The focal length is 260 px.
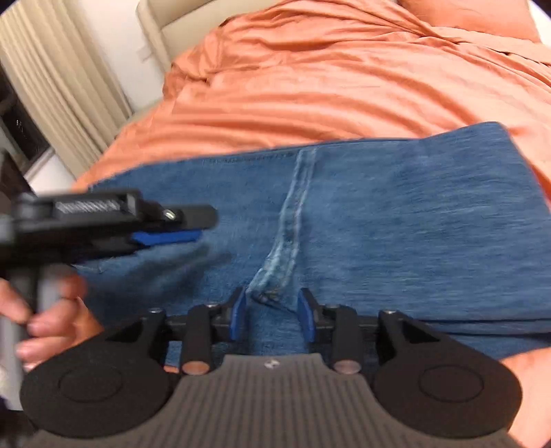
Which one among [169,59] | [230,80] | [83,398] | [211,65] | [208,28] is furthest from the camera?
[169,59]

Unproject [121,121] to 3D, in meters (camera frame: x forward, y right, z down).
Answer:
(1.361, -0.996, -0.725)

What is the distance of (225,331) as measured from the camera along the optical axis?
0.088 m

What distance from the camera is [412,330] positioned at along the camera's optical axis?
73 mm

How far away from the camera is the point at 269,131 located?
14.03 inches

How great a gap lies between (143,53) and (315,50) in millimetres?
1207

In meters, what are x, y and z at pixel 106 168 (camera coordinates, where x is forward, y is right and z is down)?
(0.531, -0.417, -0.161)

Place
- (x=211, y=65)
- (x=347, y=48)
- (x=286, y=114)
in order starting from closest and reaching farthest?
(x=286, y=114), (x=347, y=48), (x=211, y=65)

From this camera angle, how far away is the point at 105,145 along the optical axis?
3.916 feet

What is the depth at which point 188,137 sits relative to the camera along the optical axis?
428mm

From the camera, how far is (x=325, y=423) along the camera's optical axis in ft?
0.127

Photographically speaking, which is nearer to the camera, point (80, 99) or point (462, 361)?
point (462, 361)

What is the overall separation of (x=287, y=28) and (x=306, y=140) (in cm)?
58.7

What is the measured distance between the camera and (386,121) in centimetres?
28.8

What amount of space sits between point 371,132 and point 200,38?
111.3 centimetres

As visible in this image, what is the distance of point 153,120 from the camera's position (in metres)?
0.637

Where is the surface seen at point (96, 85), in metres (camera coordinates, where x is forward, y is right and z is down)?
(1.112, -1.094, -0.907)

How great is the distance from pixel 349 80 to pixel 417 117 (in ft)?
0.623

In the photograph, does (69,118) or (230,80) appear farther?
(69,118)

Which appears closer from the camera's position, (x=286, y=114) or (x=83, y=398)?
(x=83, y=398)

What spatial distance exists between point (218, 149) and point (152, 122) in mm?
413

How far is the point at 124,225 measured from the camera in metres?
0.121

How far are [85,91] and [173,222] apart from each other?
154.5cm
